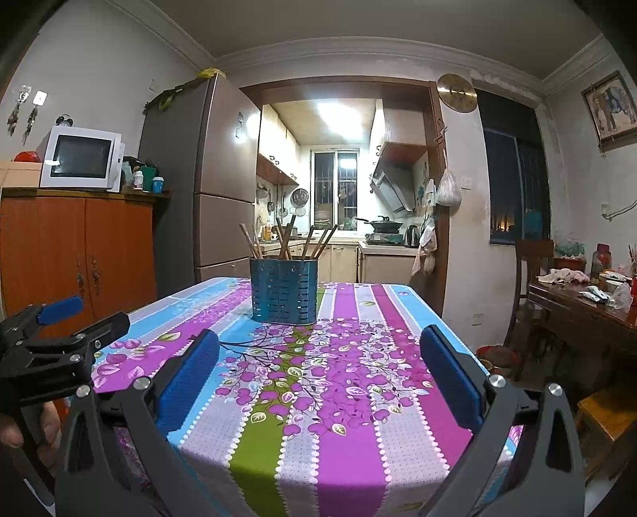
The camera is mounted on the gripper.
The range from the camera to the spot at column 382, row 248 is 187.0 centimeters.
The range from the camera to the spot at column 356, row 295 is 74.3 centimeters.
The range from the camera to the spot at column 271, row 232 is 327.6 centimeters.
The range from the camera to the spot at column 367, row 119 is 259.4 centimeters.
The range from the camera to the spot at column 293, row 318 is 50.6 centimeters.
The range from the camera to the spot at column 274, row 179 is 321.9 centimeters.
